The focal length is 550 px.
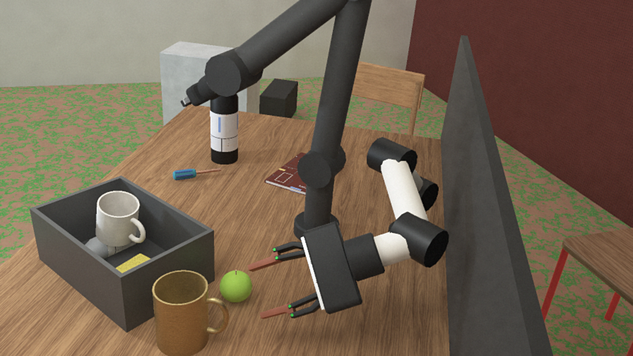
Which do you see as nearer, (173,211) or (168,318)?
(168,318)

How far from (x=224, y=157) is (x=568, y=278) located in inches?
74.65

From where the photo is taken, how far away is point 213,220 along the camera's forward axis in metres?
1.282

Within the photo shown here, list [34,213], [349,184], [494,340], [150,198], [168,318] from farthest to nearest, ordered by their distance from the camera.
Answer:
1. [349,184]
2. [150,198]
3. [34,213]
4. [168,318]
5. [494,340]

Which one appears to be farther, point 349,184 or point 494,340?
point 349,184

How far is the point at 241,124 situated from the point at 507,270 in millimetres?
1284

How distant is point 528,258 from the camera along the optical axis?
8.971 feet

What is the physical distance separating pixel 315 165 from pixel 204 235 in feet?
0.898

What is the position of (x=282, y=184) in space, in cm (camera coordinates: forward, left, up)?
(144.1, 9.0, -1.8)

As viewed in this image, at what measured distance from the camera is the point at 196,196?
1.372m

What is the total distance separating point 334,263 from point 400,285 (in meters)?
0.261

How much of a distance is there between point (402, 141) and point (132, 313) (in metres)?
1.083

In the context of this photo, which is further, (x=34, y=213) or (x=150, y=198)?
(x=150, y=198)

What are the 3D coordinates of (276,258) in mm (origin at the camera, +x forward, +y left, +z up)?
(938, 68, -137)

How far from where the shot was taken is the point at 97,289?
3.183 ft

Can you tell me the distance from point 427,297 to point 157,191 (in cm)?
71.5

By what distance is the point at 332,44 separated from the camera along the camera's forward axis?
1037mm

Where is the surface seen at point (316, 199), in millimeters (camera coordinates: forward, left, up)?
(1190, -1, -47)

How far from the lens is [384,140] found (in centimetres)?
107.9

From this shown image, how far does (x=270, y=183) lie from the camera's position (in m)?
1.457

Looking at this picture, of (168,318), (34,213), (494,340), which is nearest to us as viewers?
(494,340)

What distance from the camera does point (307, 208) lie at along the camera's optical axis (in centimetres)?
121.4

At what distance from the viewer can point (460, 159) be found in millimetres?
1217
